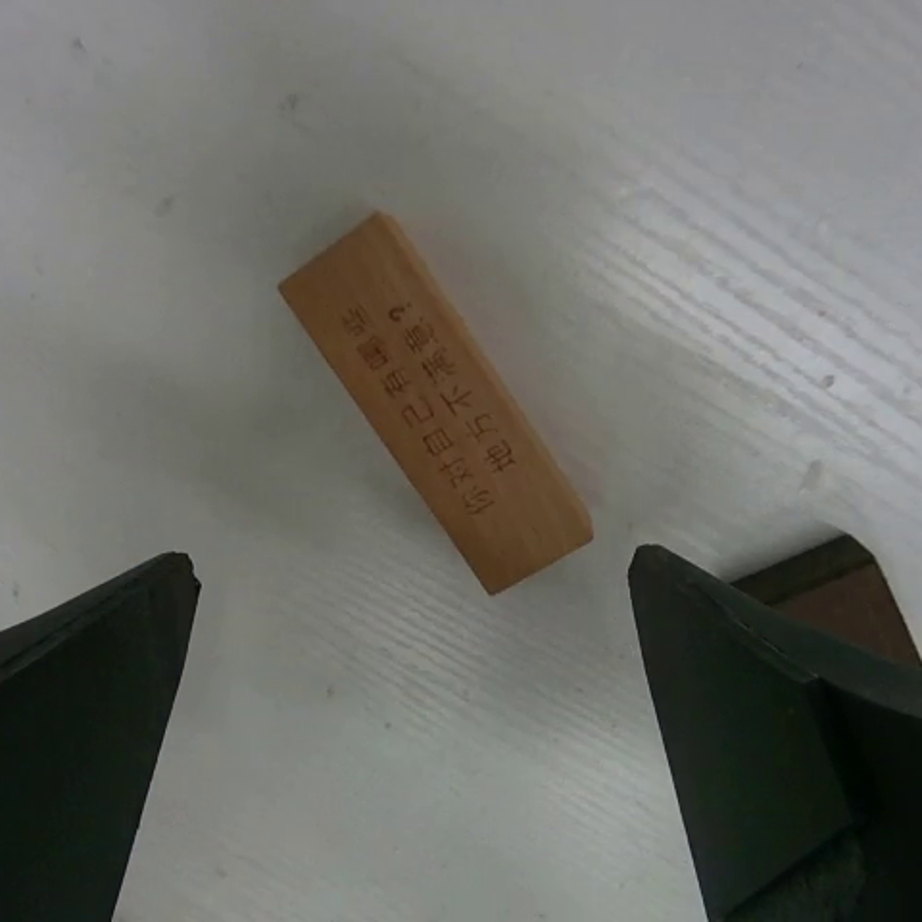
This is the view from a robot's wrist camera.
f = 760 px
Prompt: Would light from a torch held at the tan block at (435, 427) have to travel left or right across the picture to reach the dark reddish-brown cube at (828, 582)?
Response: Right

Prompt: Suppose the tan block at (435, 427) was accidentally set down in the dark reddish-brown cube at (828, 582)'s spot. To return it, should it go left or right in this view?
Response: Left

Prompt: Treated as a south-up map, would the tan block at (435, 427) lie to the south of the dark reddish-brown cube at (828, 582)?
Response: Yes

